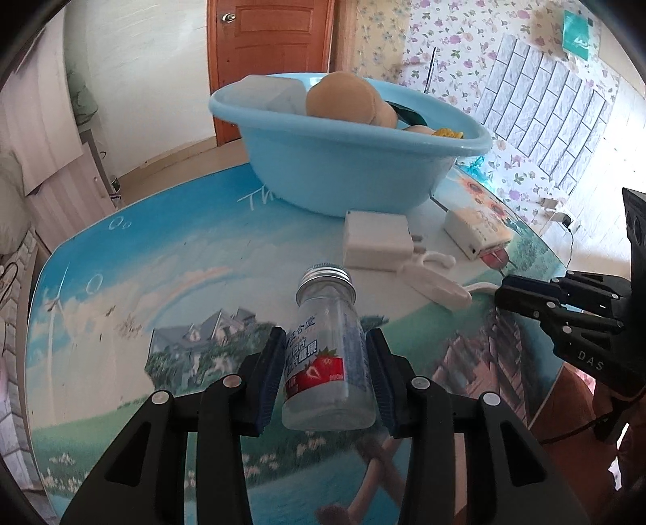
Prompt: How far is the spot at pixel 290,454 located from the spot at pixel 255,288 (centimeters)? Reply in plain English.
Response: Straight-line distance, the spot at pixel 290,454 to the spot at pixel 255,288: 10.2 cm.

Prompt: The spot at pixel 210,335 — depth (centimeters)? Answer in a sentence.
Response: Along the camera's viewing axis, the spot at pixel 210,335 is 13.3 cm out.

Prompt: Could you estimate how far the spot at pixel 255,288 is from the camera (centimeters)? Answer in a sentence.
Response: The spot at pixel 255,288 has a depth from the camera of 15.6 cm.

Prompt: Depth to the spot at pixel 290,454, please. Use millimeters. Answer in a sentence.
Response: From the viewpoint of this photo, the spot at pixel 290,454 is 97 mm away.

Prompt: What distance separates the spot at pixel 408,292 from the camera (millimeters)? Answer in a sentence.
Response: In this image, the depth of the spot at pixel 408,292 is roughly 163 mm.

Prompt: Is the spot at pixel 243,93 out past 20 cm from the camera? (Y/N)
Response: N.

